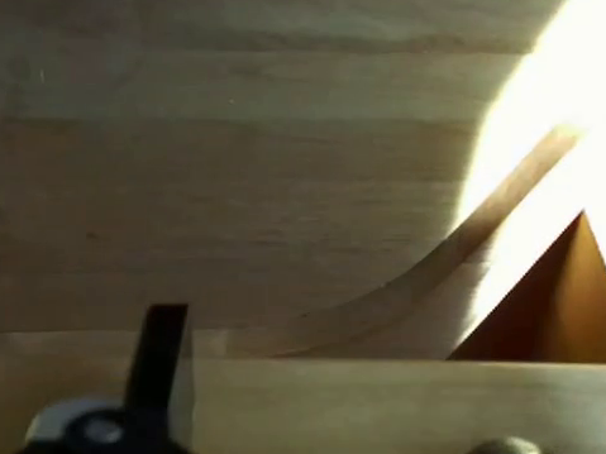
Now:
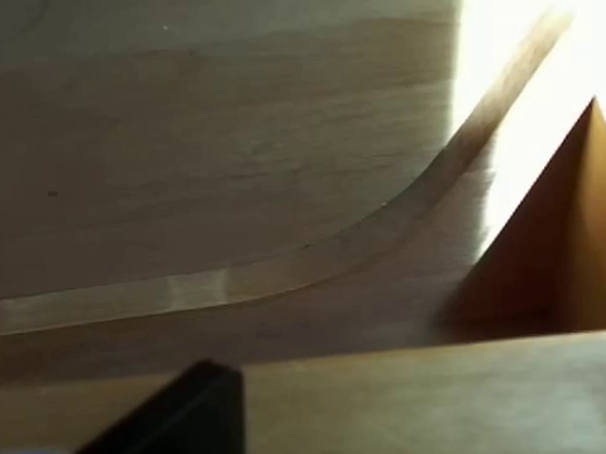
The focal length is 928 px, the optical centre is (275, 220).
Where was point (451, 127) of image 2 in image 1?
[453, 222]
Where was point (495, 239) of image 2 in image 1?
[477, 328]
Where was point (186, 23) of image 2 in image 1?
[252, 100]
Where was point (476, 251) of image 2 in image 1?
[459, 336]
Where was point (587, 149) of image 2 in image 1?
[571, 256]
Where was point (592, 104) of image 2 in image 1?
[581, 216]
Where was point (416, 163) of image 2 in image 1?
[418, 251]
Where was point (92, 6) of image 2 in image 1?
[176, 74]
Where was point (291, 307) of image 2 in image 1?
hidden
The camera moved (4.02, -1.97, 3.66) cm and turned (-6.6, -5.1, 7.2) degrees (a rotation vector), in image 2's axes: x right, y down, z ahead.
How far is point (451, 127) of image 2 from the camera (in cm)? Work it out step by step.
In image 1: (453, 222)
Lens distortion: small
Corrected for the turn = (453, 222) rotated by (6.6, 5.1, -7.2) degrees = (534, 85)
Shift in x = 534 − 451 = 83 px
Pixels from centre = 534 − 275 = 259 px
Depth = (focal length × move right − pixels from centre × move ahead) ÷ shift = (928 × 4.02 − 259 × 3.66) ÷ 83 = (3730.56 − 947.94) ÷ 83 = 2782.62 ÷ 83 = 33.5 cm
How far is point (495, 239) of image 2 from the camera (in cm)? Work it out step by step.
In image 1: (477, 328)
Lens distortion: small
Corrected for the turn = (477, 328) rotated by (6.6, 5.1, -7.2) degrees = (570, 190)
Shift in x = 570 − 495 = 75 px
Pixels from centre = 570 − 275 = 295 px
Depth = (focal length × move right − pixels from centre × move ahead) ÷ shift = (928 × 4.02 − 295 × 3.66) ÷ 75 = (3730.56 − 1079.7) ÷ 75 = 2650.86 ÷ 75 = 35.3 cm
